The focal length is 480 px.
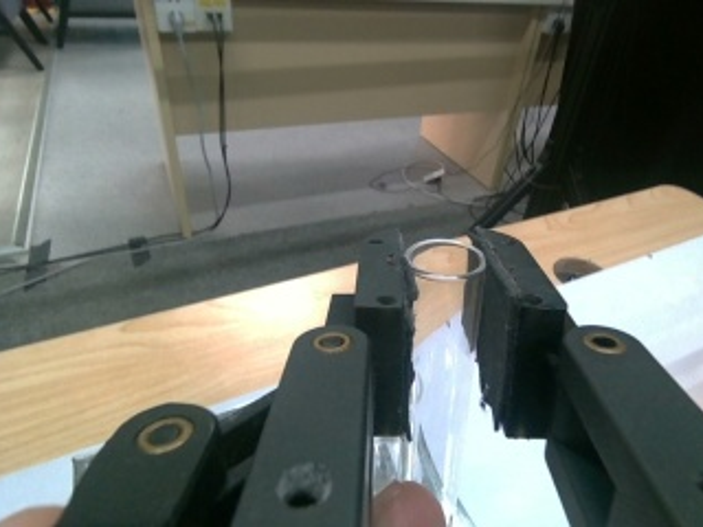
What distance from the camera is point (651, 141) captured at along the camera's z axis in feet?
3.903

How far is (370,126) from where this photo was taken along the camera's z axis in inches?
93.73

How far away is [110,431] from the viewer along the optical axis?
0.846ft

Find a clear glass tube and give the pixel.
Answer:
(447, 319)

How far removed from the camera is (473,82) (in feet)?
5.279

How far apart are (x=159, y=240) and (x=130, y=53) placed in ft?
7.246

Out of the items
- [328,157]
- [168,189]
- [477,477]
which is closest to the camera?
[477,477]

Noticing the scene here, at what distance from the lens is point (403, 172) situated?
6.530 ft

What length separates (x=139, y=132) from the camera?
2.168m

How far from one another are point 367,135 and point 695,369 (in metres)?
2.115

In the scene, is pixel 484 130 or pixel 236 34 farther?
pixel 484 130

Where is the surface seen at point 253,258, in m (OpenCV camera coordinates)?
(-0.294, -0.017, 1.482)

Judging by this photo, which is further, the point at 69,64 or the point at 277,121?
the point at 69,64

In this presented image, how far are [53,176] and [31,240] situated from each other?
424 mm

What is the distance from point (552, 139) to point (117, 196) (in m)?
1.462

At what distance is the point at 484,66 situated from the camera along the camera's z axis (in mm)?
1581

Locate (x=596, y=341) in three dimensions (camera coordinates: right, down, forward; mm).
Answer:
(38, 12, 71)

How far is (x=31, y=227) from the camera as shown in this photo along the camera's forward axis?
1.551 m
